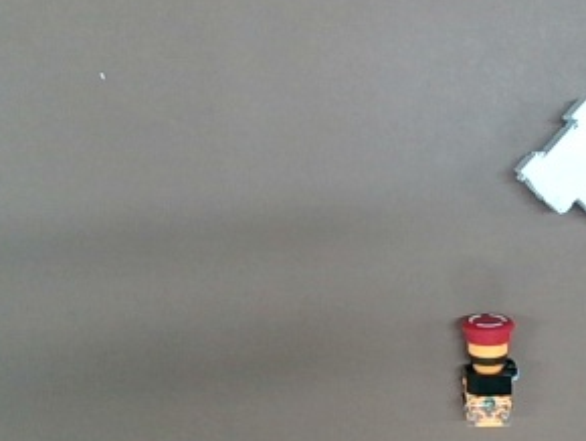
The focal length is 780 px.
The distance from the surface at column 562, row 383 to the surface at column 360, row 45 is 29.3 centimetres.
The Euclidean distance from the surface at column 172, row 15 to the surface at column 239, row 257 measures 18.0 centimetres.
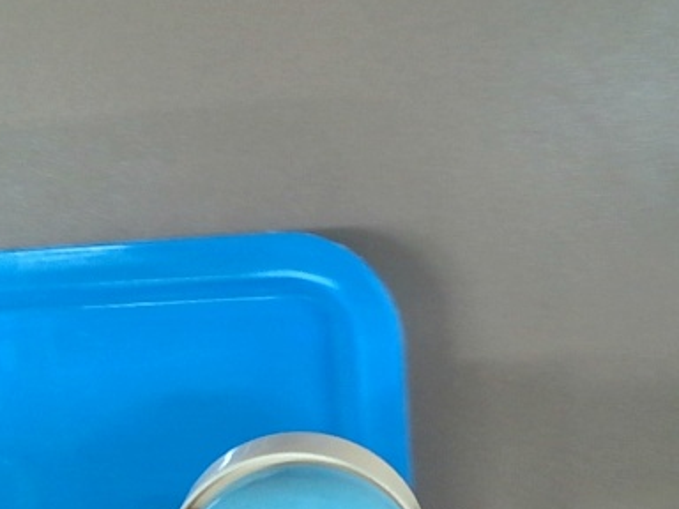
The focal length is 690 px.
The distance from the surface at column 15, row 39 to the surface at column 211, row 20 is 7.3 centimetres.
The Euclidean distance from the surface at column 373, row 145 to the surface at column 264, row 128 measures 3.9 centimetres.
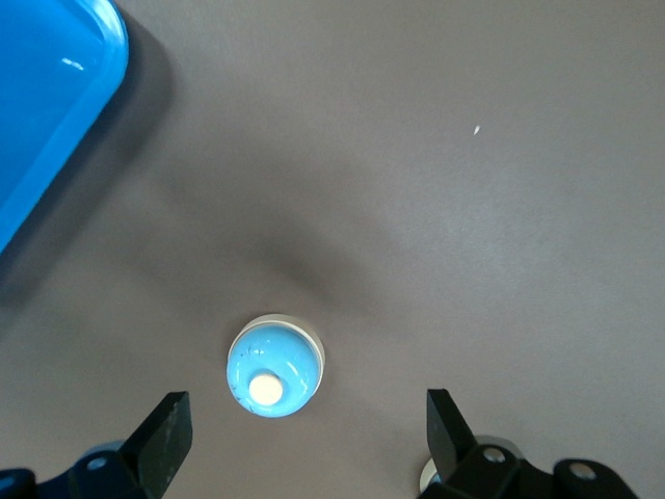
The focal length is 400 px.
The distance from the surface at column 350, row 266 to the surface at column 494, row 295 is 9.6 centimetres.
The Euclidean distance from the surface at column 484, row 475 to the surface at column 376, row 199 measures 18.4 centimetres.
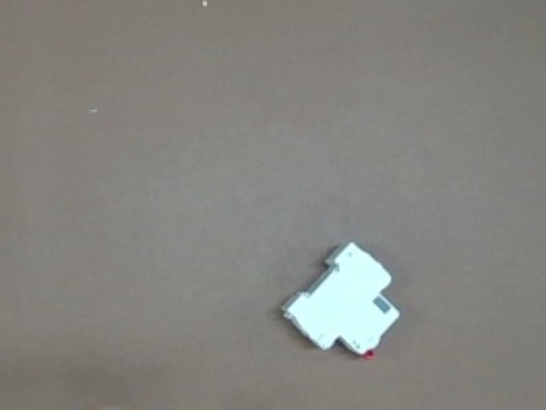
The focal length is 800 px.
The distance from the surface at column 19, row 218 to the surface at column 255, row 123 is 20.7 centimetres.
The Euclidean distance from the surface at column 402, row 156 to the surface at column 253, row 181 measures 12.4 centimetres.
